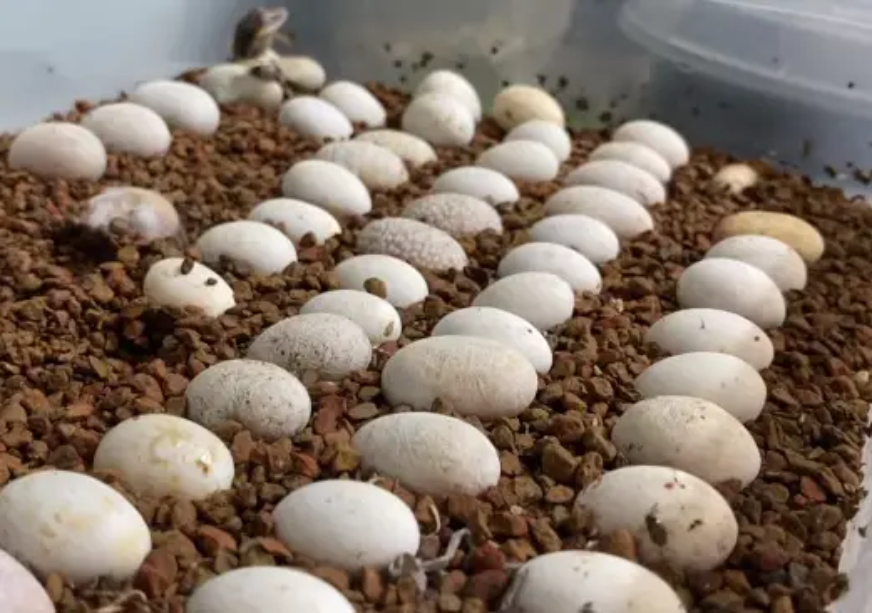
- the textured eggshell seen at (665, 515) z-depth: 29 cm.
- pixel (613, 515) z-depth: 29 cm.
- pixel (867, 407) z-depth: 35 cm.
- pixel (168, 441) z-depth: 29 cm.
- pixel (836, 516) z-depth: 31 cm.
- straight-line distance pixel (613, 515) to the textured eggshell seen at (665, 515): 1 cm.
